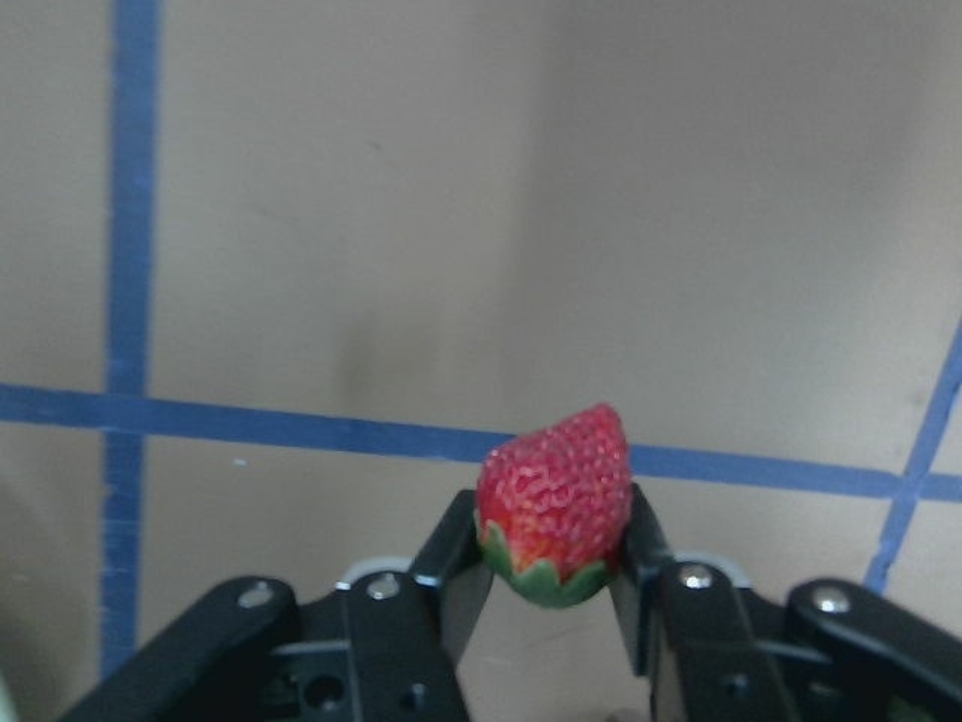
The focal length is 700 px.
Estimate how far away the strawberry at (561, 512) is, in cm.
13.5
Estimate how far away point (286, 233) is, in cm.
17.1
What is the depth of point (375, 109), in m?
0.166
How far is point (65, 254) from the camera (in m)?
0.163
